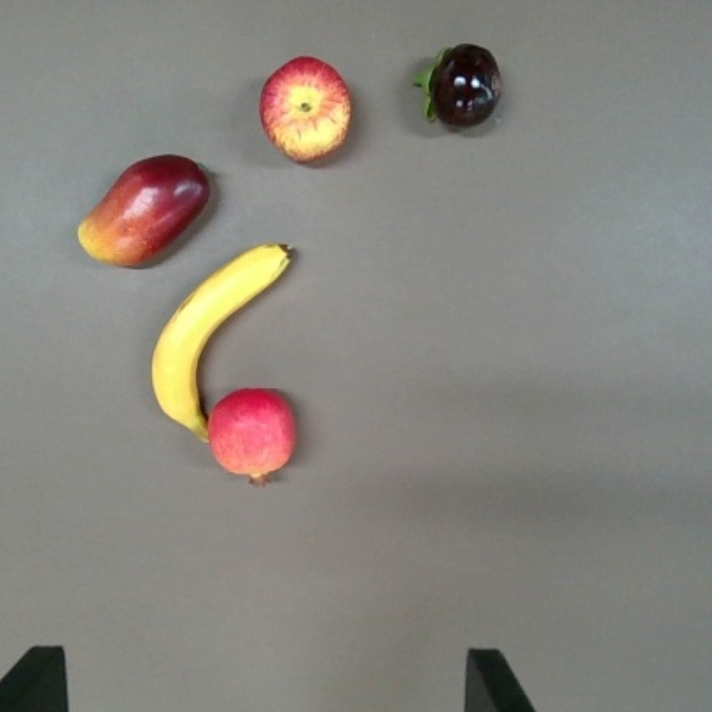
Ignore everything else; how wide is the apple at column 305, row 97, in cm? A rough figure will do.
7 centimeters
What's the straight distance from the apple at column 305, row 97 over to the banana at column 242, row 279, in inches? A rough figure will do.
6 inches
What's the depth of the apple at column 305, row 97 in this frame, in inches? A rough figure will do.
21 inches
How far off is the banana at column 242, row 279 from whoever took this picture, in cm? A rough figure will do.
58 centimeters
